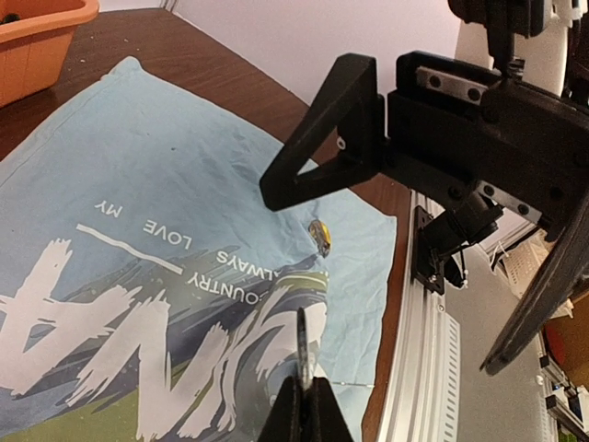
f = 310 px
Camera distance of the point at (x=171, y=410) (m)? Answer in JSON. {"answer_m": 0.169}
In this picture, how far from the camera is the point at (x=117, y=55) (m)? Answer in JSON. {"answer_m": 0.350}
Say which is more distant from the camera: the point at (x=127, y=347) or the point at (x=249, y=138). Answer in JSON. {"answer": "point at (x=249, y=138)"}
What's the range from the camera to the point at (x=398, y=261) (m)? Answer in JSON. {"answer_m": 0.426}
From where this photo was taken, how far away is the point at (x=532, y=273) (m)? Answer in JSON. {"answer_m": 0.603}
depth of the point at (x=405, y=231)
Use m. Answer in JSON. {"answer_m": 0.490}
